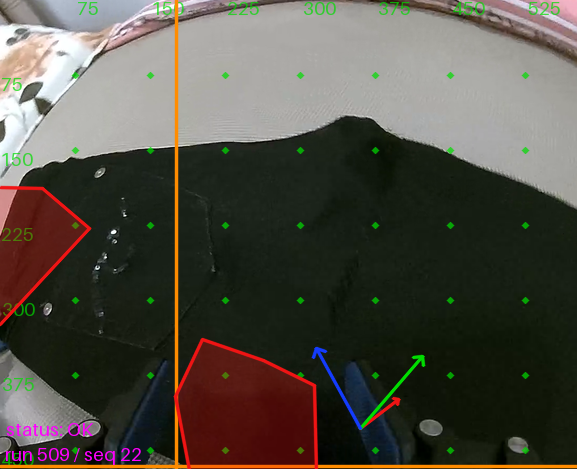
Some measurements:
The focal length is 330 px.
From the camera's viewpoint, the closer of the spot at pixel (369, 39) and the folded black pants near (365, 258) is the folded black pants near (365, 258).
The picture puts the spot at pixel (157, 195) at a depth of 21.1 centimeters.
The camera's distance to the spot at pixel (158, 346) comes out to 16.4 centimeters.
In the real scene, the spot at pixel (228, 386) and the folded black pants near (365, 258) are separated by 9.8 centimeters, point to point.
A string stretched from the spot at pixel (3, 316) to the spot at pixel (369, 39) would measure 42.4 centimeters.
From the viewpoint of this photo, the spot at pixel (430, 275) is 15.8 centimeters away.
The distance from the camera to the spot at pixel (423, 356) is 14.1 centimeters.
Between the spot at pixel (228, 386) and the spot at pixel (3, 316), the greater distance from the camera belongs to the spot at pixel (3, 316).
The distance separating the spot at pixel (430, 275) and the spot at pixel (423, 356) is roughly 4.2 centimeters.
